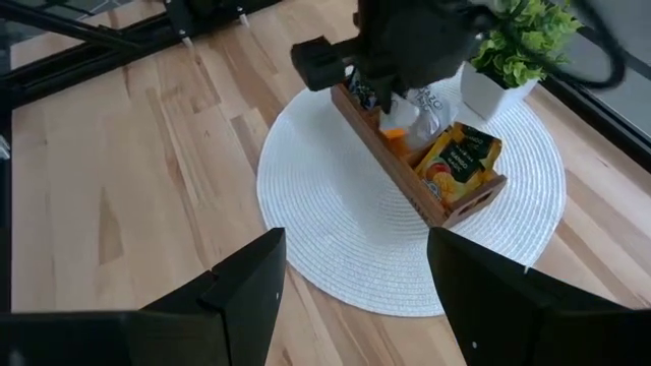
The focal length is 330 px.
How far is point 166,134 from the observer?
485mm

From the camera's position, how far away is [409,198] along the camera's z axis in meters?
0.388

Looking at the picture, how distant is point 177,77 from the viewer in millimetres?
542

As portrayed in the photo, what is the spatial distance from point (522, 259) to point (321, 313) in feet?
0.722

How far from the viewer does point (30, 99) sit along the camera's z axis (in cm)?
54.8

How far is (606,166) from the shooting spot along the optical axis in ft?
1.278

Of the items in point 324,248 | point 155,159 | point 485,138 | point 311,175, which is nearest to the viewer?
point 485,138

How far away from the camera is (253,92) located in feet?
1.670

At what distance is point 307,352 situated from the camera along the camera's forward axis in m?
0.333

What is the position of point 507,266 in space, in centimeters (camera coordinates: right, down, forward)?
(4.0, 1.9, 7.6)

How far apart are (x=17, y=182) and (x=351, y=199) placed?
1.583ft

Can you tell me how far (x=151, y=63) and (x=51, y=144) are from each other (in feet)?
0.657

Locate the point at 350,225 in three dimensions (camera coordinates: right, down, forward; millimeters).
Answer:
(20, 49, 389)

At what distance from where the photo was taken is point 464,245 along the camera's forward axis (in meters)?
0.089

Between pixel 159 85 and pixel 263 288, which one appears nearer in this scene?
pixel 263 288

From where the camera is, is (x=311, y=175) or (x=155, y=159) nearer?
(x=311, y=175)

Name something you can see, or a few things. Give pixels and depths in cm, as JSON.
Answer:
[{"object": "potted plant", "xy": [514, 51], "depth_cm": 33.6}]

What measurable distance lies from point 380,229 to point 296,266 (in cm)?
10.6
